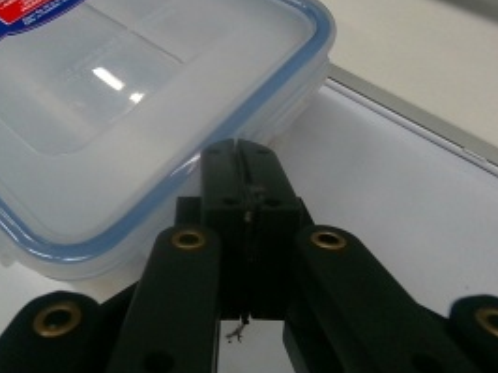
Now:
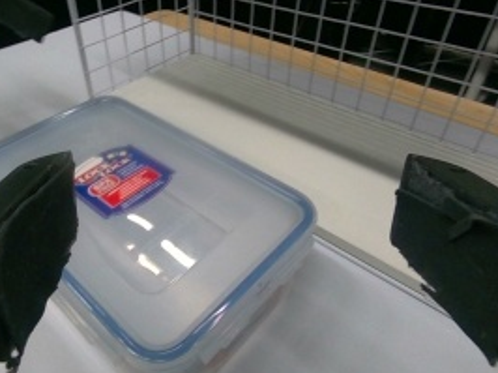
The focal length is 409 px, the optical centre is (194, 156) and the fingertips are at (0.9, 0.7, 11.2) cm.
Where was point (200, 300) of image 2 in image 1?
[144, 162]
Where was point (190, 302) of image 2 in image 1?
[126, 165]
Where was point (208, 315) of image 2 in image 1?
[157, 185]
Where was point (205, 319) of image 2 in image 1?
[150, 191]
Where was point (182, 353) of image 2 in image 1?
[111, 245]
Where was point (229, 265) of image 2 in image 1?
[193, 105]
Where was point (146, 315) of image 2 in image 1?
[53, 189]
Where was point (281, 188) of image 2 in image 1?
out of view
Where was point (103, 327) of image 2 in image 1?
out of view
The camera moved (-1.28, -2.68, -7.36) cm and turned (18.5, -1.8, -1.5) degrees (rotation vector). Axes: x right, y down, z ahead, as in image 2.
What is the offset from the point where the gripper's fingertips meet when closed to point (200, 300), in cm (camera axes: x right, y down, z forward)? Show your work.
Same point in image 1: (144, 162)
Lens distortion: small
Corrected for the turn = (144, 162) rotated by (-18.5, 1.8, 1.5) degrees = (153, 298)
Shift in x = 153 - 200 = -47 px
Pixels from centre = 153 - 194 = -41 px
Depth = (focal length * move right - pixels from centre * move ahead) / shift = (409 * (-1.28) - (-41) * (-7.36)) / (-47) = (-523.52 - 301.76) / (-47) = -825.28 / (-47) = 17.6 cm
Right of the camera = (x - centre x) * depth / focal length = (200 - 194) * 17.6 / 409 = 0.3 cm
Down from the camera = (y - centre y) * depth / focal length = (300 - 156) * 17.6 / 409 = 6.2 cm
Offset = (right, down, depth) - fingertips = (0.3, 6.2, 17.6) - (0.9, 0.7, 11.2) = (-0.6, 5.5, 6.4) cm
Would closing now pinch that exact spot? no
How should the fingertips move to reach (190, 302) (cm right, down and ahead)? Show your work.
Same point in image 1: (126, 165)
Lens distortion: small
Corrected for the turn = (126, 165) rotated by (-18.5, 1.8, 1.5) degrees = (133, 301)
Shift in x = 133 - 190 = -57 px
Pixels from centre = 133 - 194 = -61 px
Depth = (focal length * move right - pixels from centre * move ahead) / shift = (409 * (-1.28) - (-61) * (-7.36)) / (-57) = (-523.52 - 448.96) / (-57) = -972.48 / (-57) = 17.1 cm
Right of the camera = (x - centre x) * depth / focal length = (190 - 194) * 17.1 / 409 = -0.2 cm
Down from the camera = (y - centre y) * depth / focal length = (302 - 156) * 17.1 / 409 = 6.1 cm
Offset = (right, down, depth) - fingertips = (-0.2, 6.1, 17.1) - (0.9, 0.7, 11.2) = (-1.1, 5.4, 5.9) cm
Would closing now pinch that exact spot? no
